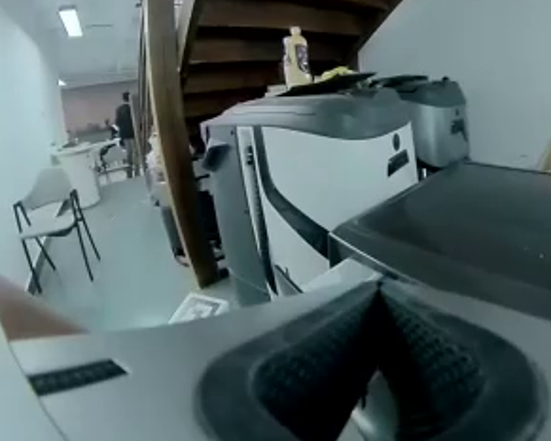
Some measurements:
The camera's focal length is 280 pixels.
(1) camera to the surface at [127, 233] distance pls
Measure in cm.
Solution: 308.2 centimeters
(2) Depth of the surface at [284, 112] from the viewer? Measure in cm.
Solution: 75.5 centimeters
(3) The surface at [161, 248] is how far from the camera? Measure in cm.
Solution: 265.5 centimeters
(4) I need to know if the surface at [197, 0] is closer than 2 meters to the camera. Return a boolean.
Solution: true
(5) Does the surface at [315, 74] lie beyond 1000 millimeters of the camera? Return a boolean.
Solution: true
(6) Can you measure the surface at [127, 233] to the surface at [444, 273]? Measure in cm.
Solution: 324.3 centimeters
